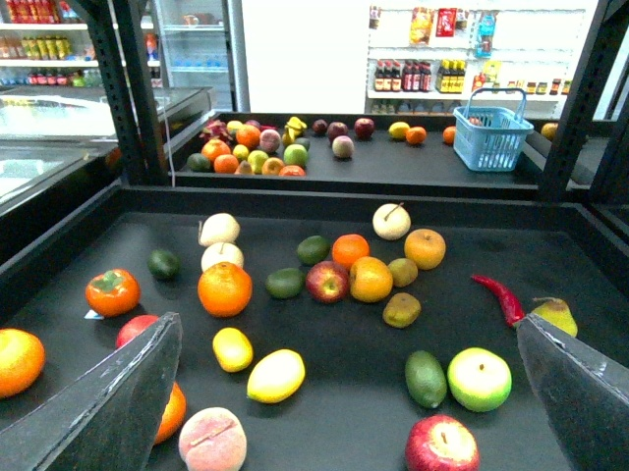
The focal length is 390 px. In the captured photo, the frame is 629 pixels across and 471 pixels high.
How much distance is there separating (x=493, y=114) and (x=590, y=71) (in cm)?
79.6

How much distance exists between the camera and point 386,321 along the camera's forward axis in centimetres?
71.1

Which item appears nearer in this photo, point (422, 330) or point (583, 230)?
point (422, 330)

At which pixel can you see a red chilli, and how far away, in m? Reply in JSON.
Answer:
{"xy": [498, 295], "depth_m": 0.781}

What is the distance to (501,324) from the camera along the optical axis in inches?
28.49

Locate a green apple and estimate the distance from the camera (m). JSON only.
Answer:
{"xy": [478, 378], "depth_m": 0.552}

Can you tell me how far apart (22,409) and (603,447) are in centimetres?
70.9

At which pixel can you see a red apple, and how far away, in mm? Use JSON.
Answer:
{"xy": [440, 445], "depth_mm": 450}

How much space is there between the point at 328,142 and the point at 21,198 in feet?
4.006

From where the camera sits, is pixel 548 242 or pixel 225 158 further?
pixel 225 158

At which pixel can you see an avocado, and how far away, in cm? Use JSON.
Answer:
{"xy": [426, 378], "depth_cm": 56.5}

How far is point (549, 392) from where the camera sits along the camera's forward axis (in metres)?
0.093

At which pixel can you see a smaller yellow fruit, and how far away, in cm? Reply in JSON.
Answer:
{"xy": [233, 348], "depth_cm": 60.4}

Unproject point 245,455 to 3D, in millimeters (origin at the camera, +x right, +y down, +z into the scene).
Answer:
(-86, 267, 480)

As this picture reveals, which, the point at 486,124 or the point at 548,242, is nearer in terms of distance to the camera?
the point at 548,242

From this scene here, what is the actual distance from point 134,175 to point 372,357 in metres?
0.844

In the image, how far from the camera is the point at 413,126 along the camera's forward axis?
1989 mm

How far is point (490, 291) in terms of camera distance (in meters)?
0.807

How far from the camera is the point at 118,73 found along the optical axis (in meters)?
0.942

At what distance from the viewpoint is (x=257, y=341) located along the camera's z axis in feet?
2.230

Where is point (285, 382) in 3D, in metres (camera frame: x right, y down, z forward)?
(-0.041, 0.202, 0.555)

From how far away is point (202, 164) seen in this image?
1.396 m

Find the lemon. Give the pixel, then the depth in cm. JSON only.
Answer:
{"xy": [275, 376], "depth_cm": 55.3}
